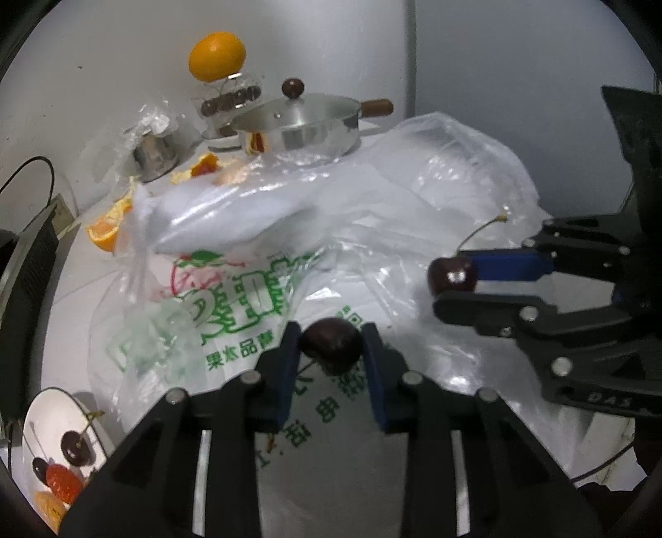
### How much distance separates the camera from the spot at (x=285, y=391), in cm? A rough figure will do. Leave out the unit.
8

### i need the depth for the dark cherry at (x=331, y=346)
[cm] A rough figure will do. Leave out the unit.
11

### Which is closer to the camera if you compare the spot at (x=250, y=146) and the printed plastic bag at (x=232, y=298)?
printed plastic bag at (x=232, y=298)

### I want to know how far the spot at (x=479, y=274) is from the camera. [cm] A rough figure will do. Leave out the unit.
13

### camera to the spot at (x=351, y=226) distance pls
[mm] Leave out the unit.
162

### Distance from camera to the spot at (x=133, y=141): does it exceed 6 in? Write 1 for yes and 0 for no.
1

